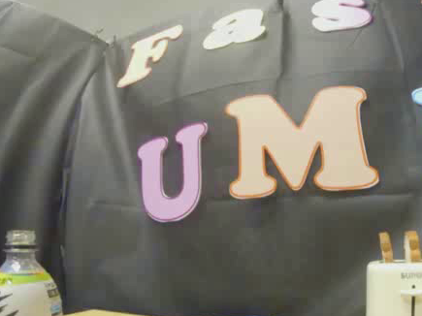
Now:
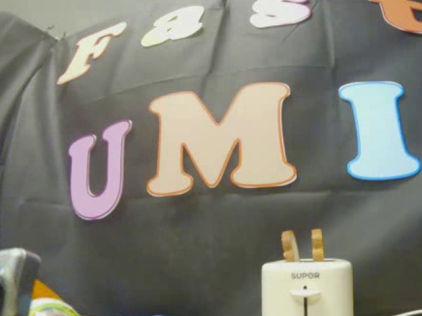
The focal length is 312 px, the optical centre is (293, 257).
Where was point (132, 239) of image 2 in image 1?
[211, 241]
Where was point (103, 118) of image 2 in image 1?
[174, 121]
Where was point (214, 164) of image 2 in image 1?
[297, 166]
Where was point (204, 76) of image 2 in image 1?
[276, 79]
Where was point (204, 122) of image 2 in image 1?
[283, 125]
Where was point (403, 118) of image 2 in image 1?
out of view
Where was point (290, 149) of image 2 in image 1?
[371, 152]
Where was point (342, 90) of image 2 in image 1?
[415, 94]
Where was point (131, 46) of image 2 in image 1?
[193, 48]
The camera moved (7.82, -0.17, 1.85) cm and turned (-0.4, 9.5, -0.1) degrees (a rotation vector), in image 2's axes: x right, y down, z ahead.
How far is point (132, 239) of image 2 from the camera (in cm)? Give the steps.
Same point in image 1: (211, 241)
Lens distortion: too large to triangulate
Estimated depth: about 73.8 cm
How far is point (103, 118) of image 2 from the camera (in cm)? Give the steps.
Same point in image 1: (174, 121)
Lens distortion: too large to triangulate
Estimated depth: about 73.0 cm
